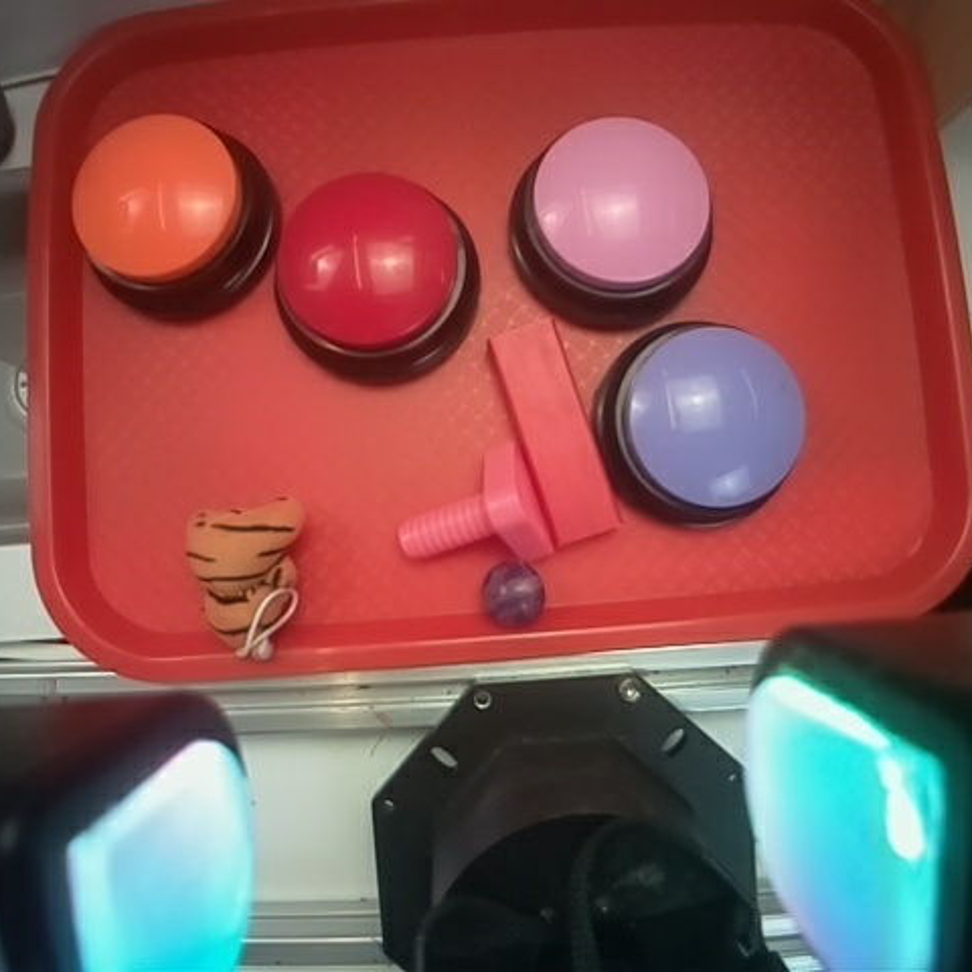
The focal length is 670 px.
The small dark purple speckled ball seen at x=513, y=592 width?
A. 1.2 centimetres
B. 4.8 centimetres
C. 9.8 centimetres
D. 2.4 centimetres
D.
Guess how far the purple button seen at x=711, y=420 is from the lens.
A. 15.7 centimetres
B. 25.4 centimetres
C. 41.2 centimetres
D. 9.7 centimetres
B.
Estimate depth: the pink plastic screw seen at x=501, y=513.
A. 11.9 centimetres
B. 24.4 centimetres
B.
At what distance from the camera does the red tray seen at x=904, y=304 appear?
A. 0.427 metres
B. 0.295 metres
B.
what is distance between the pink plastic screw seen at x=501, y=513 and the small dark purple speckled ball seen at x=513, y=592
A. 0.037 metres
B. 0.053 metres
A.
